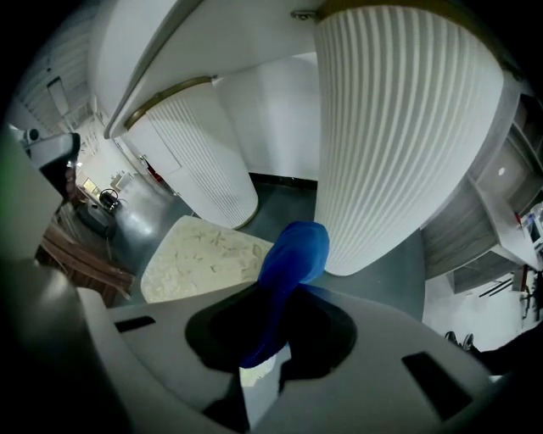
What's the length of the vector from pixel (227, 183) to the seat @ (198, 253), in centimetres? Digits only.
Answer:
41
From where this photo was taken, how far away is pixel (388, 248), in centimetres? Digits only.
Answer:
24
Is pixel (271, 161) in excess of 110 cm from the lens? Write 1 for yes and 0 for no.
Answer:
0
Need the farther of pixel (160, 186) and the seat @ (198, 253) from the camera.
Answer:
pixel (160, 186)
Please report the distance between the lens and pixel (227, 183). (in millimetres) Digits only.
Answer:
566
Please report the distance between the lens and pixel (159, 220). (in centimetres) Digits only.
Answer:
104
